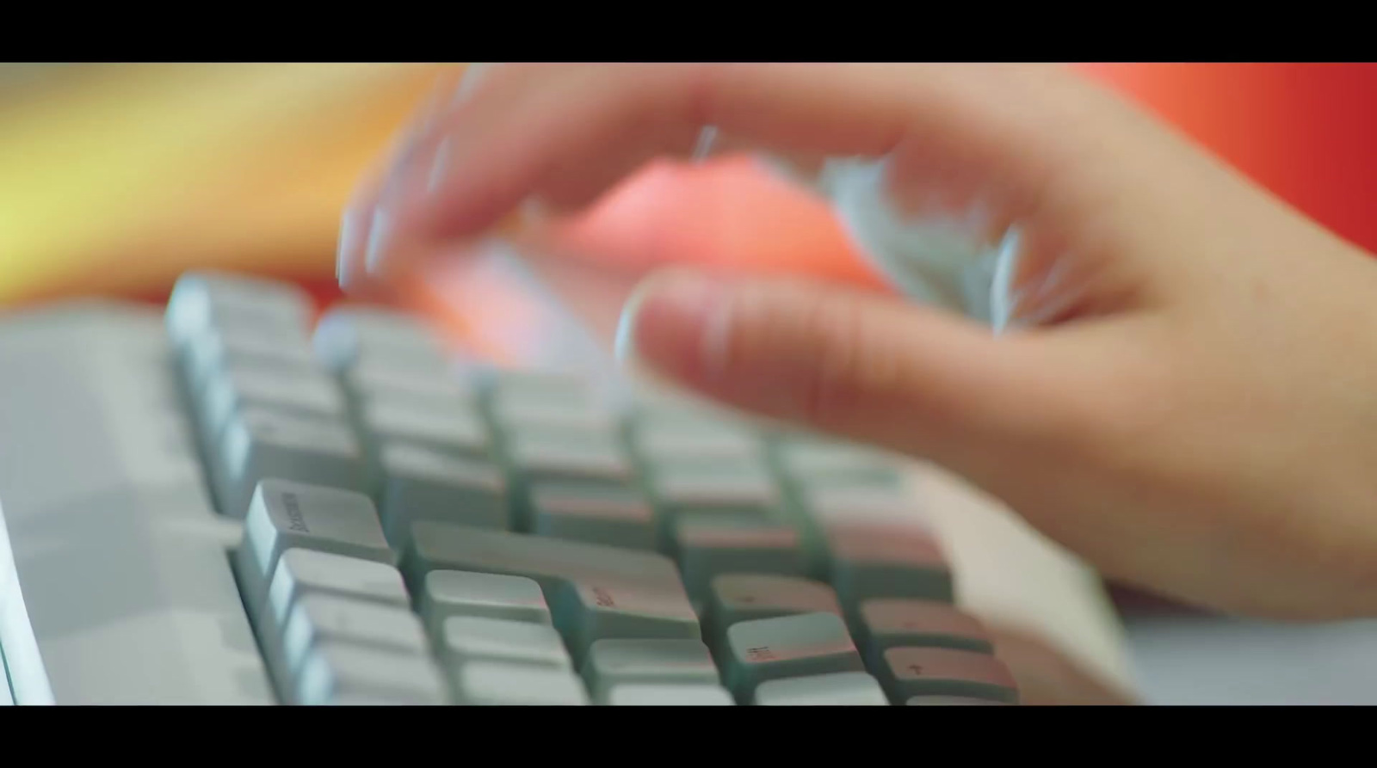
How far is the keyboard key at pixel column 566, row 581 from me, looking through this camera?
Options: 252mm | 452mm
252mm
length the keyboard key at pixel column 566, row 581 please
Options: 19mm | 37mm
37mm
